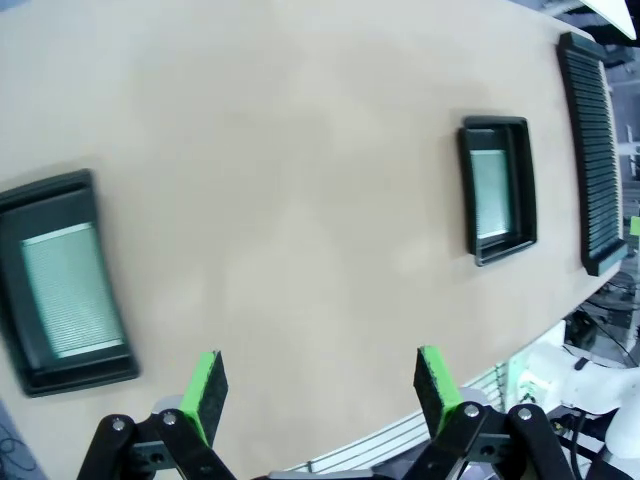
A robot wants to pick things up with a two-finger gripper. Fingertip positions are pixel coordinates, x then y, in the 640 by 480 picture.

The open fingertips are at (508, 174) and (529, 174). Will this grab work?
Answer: Yes

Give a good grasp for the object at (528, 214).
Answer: [[452, 203], [478, 198]]

